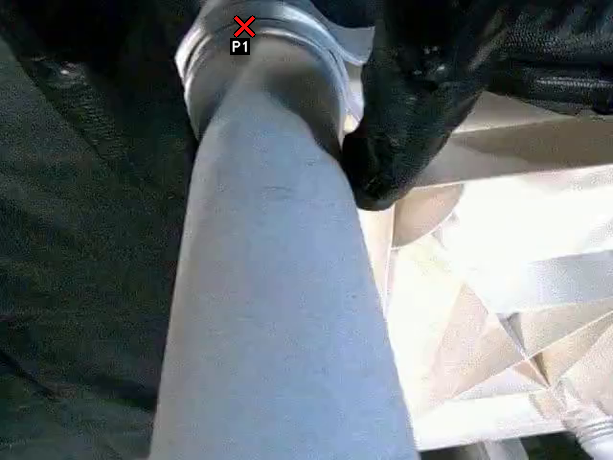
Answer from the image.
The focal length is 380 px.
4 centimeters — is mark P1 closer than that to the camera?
nope
